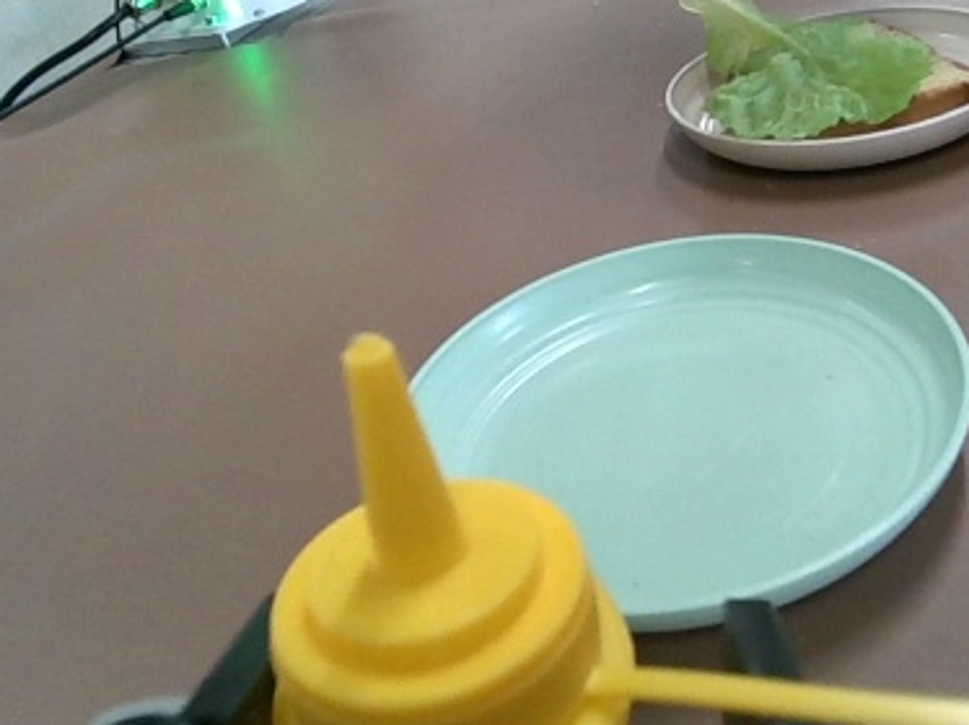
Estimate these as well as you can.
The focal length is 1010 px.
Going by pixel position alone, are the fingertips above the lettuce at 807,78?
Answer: No.
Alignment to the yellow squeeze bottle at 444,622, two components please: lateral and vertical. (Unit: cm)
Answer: Adjust 0.6 cm to the left and 2.6 cm up.
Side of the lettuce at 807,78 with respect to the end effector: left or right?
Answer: Confirmed: right.
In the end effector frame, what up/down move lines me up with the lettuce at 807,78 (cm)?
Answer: Estimate: 11.9 cm up.
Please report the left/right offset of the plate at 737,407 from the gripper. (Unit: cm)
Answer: Something like 6.4 cm to the right.
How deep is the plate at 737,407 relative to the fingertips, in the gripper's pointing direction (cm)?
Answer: It's 19.1 cm.
